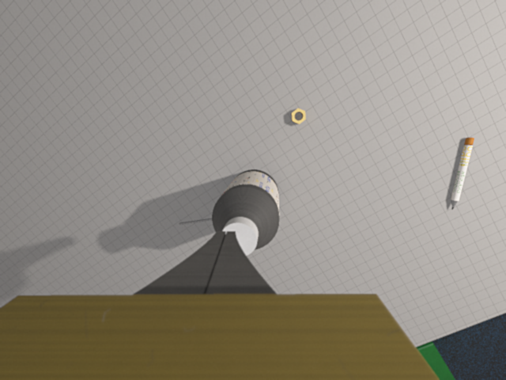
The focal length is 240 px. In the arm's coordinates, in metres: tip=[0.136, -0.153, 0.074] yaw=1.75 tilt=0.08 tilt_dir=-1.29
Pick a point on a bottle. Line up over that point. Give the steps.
Bottle: pixel (249, 210)
Where the gripper would land: (237, 212)
Offset right in the image ≈ 0.010 m
Offset up in the image ≈ 0.001 m
Image right, in the arm's axes = (cos(yaw), sin(yaw)) = (cos(1.75), sin(1.75)) = (-0.178, 0.984)
Image up, in the arm's axes = (-sin(yaw), cos(yaw)) = (-0.984, -0.178)
Move = offset right × image right + offset up × image up = 0.010 × (-0.178, 0.984) + 0.001 × (-0.984, -0.178) = (-0.003, 0.010) m
New position = tip + move = (0.136, -0.153) + (-0.003, 0.010) = (0.133, -0.143) m
Distance to move = √((-0.003)² + 0.010²) = 0.010 m
Lined up already (within 0.02 m)? 0.010 < 0.02, so yes
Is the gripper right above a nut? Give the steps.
Nut: pixel (303, 114)
Where the gripper would land: (237, 212)
Offset right in the image ≈ 0.065 m
Offset up in the image ≈ 0.085 m
Image right, in the arm's axes = (cos(yaw), sin(yaw)) = (cos(1.75), sin(1.75)) = (-0.178, 0.984)
Image up, in the arm's axes = (-sin(yaw), cos(yaw)) = (-0.984, -0.178)
Move = offset right × image right + offset up × image up = 0.065 × (-0.178, 0.984) + 0.085 × (-0.984, -0.178) = (-0.095, 0.049) m
New position = tip + move = (0.136, -0.153) + (-0.095, 0.049) = (0.041, -0.104) m
Distance to move = √((-0.095)² + 0.049²) = 0.107 m
Lined up (within 0.02 m)? 0.107 ≥ 0.02, so no
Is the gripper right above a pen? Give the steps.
Pen: pixel (462, 171)
Where the gripper would land: (237, 212)
Offset right in the image ≈ 0.257 m
Offset up in the image ≈ 0.015 m
Image right, in the arm's axes = (cos(yaw), sin(yaw)) = (cos(1.75), sin(1.75)) = (-0.178, 0.984)
Image up, in the arm's axes = (-sin(yaw), cos(yaw)) = (-0.984, -0.178)
Move = offset right × image right + offset up × image up = 0.257 × (-0.178, 0.984) + 0.015 × (-0.984, -0.178) = (-0.061, 0.250) m
New position = tip + move = (0.136, -0.153) + (-0.061, 0.250) = (0.075, 0.097) m
Distance to move = √((-0.061)² + 0.250²) = 0.257 m
Lined up (within 0.02 m)? 0.257 ≥ 0.02, so no
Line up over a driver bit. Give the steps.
Driver bit: pixel (195, 221)
Where the gripper would land: (237, 212)
Offset right in the image ≈ -0.082 m
Offset up in the image ≈ -0.057 m
Image right, in the arm's axes = (cos(yaw), sin(yaw)) = (cos(1.75), sin(1.75)) = (-0.178, 0.984)
Image up, in the arm's axes = (-sin(yaw), cos(yaw)) = (-0.984, -0.178)
Move = offset right × image right + offset up × image up = -0.082 × (-0.178, 0.984) + (-0.057) × (-0.984, -0.178) = (0.071, -0.071) m
New position = tip + move = (0.136, -0.153) + (0.071, -0.071) = (0.207, -0.224) m
Distance to move = √(0.071² + (-0.071)²) = 0.100 m
Lined up already (within 0.02 m)? 0.100 ≥ 0.02, so no
